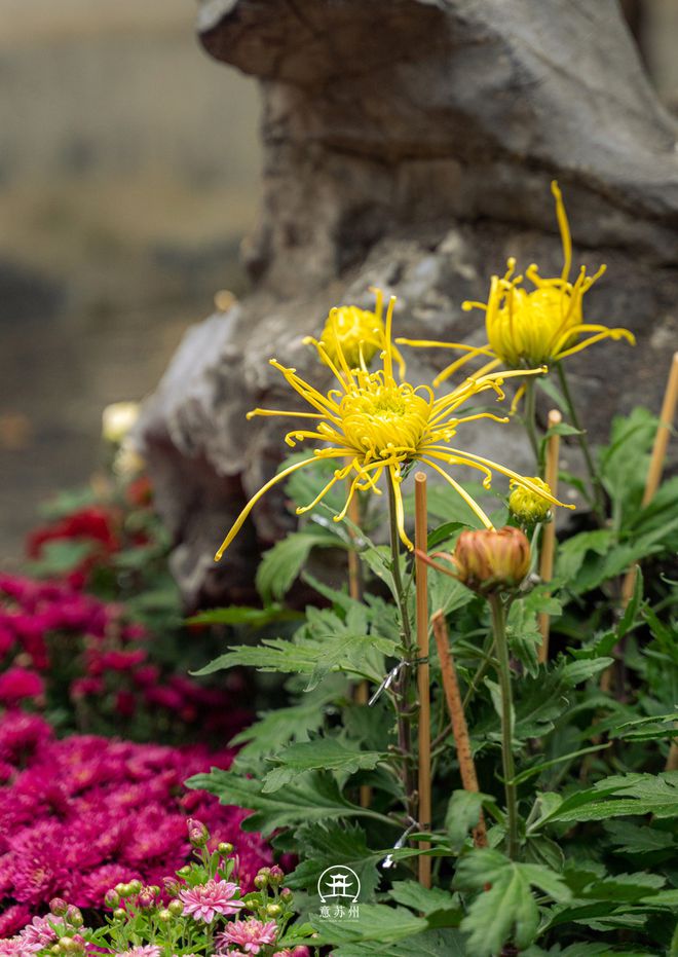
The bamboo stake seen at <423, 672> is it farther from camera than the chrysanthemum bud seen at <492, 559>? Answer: Yes
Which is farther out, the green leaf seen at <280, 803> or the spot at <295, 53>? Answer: The spot at <295, 53>
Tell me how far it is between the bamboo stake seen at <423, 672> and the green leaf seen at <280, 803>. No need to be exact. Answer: 13 cm
